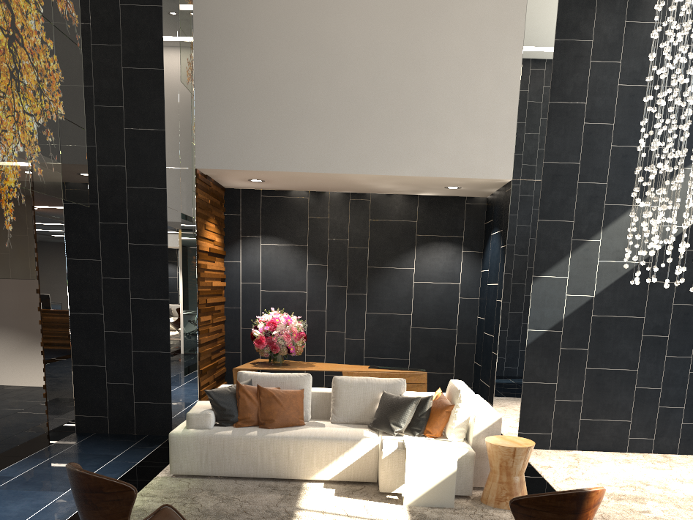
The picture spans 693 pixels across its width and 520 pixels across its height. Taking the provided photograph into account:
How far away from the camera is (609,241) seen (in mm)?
6717

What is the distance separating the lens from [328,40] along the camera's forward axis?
686cm

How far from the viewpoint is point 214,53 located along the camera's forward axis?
271 inches

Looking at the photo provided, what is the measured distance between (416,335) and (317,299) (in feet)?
4.35

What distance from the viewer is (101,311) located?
6.81 metres

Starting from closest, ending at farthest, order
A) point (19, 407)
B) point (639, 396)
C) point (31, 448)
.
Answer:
1. point (31, 448)
2. point (639, 396)
3. point (19, 407)

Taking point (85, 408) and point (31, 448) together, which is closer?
point (31, 448)

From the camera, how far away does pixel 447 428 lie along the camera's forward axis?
5.27m

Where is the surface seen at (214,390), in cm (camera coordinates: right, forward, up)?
(-118, 550, -113)

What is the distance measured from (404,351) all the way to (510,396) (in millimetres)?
1712

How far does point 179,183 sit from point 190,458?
294cm

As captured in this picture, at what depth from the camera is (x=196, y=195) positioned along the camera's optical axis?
6.84 meters

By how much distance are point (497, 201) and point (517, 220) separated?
0.71m

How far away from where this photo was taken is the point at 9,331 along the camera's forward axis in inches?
380

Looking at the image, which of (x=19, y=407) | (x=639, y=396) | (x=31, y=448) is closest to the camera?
(x=31, y=448)

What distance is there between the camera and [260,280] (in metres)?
8.08

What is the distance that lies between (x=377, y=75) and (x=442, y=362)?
337cm

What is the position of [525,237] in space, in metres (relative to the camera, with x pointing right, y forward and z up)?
(1.84, 6.74, 0.21)

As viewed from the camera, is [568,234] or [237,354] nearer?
[568,234]

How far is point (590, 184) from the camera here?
674cm

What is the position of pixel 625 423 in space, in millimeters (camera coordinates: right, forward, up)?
(3038, 6634, -1735)

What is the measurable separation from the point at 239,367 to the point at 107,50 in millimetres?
3366
